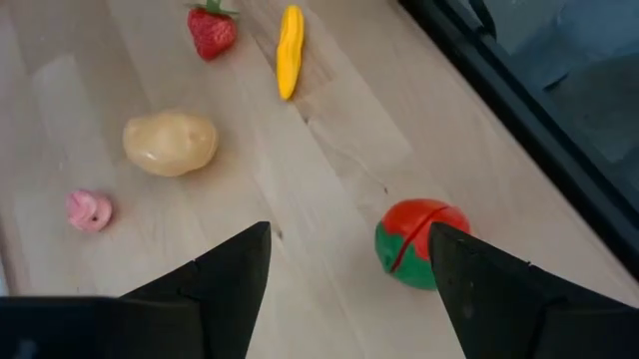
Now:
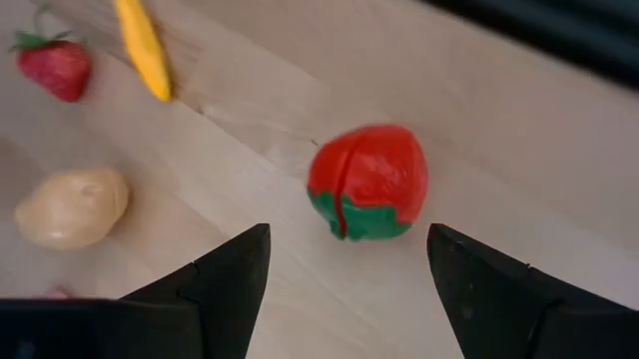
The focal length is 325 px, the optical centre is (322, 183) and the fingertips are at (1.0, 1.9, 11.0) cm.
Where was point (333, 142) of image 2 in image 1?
[414, 201]
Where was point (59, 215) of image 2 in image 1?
[162, 144]
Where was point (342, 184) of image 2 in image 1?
[413, 236]
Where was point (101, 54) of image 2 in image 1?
[247, 38]
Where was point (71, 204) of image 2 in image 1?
[174, 140]
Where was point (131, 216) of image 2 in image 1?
[204, 170]
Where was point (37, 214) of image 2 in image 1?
[146, 134]
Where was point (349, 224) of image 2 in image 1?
[401, 266]
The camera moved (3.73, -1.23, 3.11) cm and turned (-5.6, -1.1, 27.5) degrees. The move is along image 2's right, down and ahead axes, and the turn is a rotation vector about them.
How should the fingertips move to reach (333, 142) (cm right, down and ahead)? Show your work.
In image 1: (414, 201)
Lens distortion: small
With the camera's turn undone = (414, 201) rotated by (5.6, 1.1, -27.5) degrees = (411, 124)
Disparity in x = 411 - 333 = 78 px
Pixels from centre = 411 - 322 = 89 px
Depth = (focal length * move right - pixels from centre * move ahead) / disparity = (325 * 3.73 - 89 * 3.11) / 78 = (1212.25 - 276.79) / 78 = 935.46 / 78 = 12.0 cm
Right of the camera = (x - centre x) * depth / focal length = (333 - 322) * 12.0 / 325 = 0.4 cm
Down from the camera = (y - centre y) * depth / focal length = (142 - 183) * 12.0 / 325 = -1.5 cm
From the fingertips = (right, down, depth) - fingertips = (0.4, -1.5, 12.0) - (1.0, 1.9, 11.0) = (-0.6, -3.4, 1.0) cm
If I closed now, would that point be between the fingertips? no
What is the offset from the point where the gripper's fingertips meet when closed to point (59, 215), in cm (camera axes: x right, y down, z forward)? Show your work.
In image 1: (162, 144)
Lens distortion: small
With the camera's turn undone = (162, 144) rotated by (5.6, 1.1, -27.5) degrees = (161, 190)
Disparity in x = 161 - 59 = 102 px
Pixels from centre = 161 - 322 = -161 px
Depth = (focal length * move right - pixels from centre * move ahead) / disparity = (325 * 3.73 - (-161) * 3.11) / 102 = (1212.25 - (-500.71)) / 102 = 1712.96 / 102 = 16.8 cm
Right of the camera ~ -13.8 cm
Down from the camera ~ 1.7 cm
From the fingertips = (right, down, depth) - fingertips = (-13.8, 1.7, 16.8) - (1.0, 1.9, 11.0) = (-14.8, -0.2, 5.8) cm
If I closed now, would that point be between the fingertips? no
